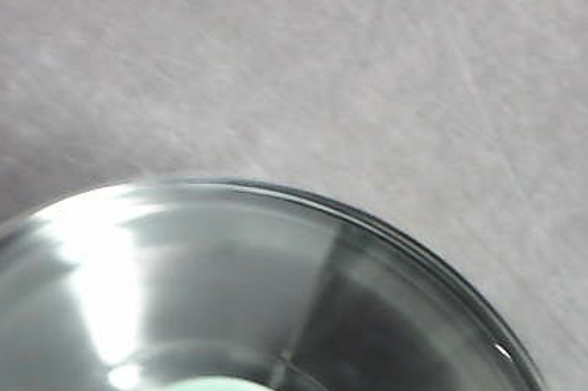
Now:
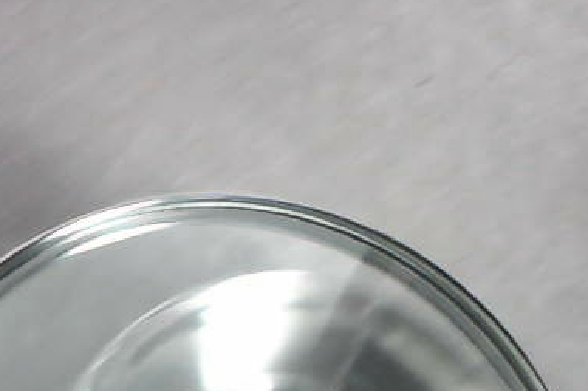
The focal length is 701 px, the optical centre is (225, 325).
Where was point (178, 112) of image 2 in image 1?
[95, 6]
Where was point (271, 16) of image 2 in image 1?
out of view
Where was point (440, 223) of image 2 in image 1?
[420, 139]
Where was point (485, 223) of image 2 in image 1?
[475, 138]
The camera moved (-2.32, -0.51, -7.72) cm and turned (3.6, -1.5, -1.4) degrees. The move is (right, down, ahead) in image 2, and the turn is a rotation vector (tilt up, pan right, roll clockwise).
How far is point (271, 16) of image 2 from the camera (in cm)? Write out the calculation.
Same point in image 1: out of view, so can't triangulate
Depth ~ 47.8 cm
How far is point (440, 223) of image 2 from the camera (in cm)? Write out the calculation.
Same point in image 1: (420, 139)
Lens distortion: small
Without the rotation = (420, 139) rotated by (-3.6, 1.5, 1.4) degrees = (441, 189)
Disparity in y = 189 - 223 = -34 px
Pixels from centre = 189 - 325 = -136 px
Depth = (focal length * move down - pixels from centre * move ahead) / disparity = (701 * (-0.51) - (-136) * (-7.72)) / (-34) = (-357.51 - 1049.92) / (-34) = -1407.43 / (-34) = 41.4 cm
